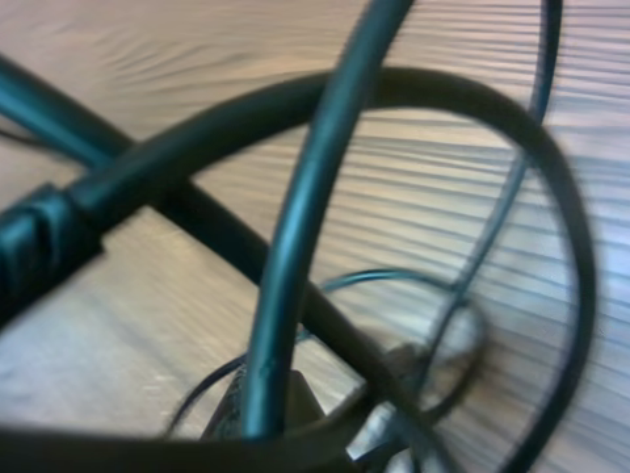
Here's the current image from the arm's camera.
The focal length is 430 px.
the camera and the spot at (463, 296) less than 15 in apart?
A. No
B. Yes

B.

If you measured straight from the spot at (180, 195) to the spot at (150, 259) with a ruler, what would you get?
A. 17 in
B. 9 in

B.

How far is the spot at (303, 354) from me, looking through this camera?
A. 8 in
B. 17 in

A.

How far away does the spot at (479, 442) sit from the point where this was shot?
A. 13 in
B. 54 in
C. 27 in
D. 7 in

D.

